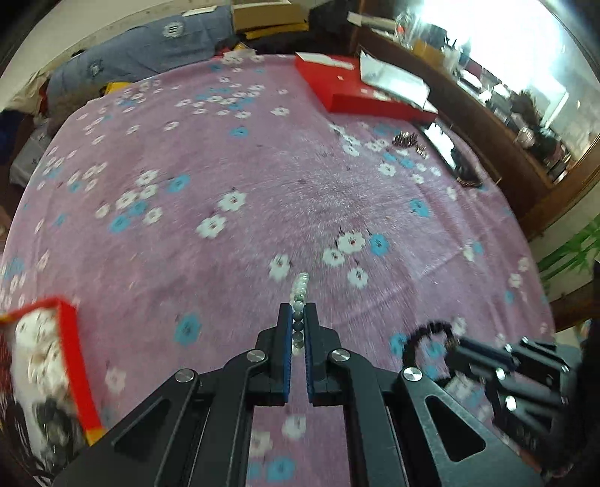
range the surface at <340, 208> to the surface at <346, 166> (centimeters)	6.6
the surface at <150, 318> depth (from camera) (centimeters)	15.6
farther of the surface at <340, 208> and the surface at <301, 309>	surface at <340, 208>
